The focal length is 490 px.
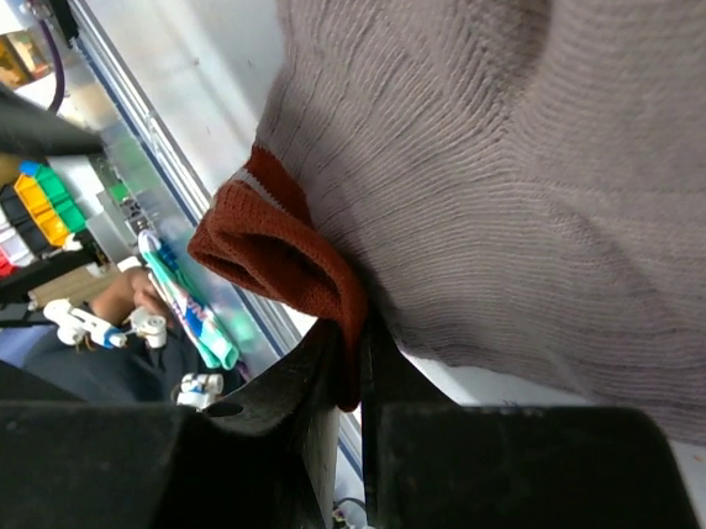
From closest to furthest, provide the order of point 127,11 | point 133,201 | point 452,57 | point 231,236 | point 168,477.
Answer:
point 168,477 → point 452,57 → point 231,236 → point 127,11 → point 133,201

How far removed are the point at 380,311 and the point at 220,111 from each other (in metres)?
0.105

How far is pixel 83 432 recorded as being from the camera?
3.4 centimetres

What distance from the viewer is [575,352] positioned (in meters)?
0.083

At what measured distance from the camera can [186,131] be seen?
245mm

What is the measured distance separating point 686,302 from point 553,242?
0.020 m

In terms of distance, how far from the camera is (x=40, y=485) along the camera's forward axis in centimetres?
3.2

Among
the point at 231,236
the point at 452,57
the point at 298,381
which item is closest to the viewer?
the point at 452,57

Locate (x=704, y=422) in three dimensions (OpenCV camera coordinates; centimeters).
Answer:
(5.2, 2.3, 6.9)

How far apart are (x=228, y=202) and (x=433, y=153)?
0.186 feet

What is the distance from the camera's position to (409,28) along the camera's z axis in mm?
74

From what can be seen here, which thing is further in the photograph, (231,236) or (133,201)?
(133,201)

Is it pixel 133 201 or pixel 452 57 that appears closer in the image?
pixel 452 57

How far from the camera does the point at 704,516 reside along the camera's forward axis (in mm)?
82

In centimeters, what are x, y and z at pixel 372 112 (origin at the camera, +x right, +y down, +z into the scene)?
(0.4, -2.9, 9.2)

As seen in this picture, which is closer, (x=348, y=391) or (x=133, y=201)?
(x=348, y=391)

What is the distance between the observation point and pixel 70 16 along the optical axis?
33.7 cm

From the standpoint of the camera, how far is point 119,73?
0.310m

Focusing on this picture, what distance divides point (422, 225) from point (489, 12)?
4.5 centimetres

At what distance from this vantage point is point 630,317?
0.231 ft

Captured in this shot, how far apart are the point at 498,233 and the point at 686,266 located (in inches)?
1.17

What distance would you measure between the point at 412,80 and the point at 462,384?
3.51 inches

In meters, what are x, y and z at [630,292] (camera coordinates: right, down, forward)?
(0.040, 0.004, 0.068)
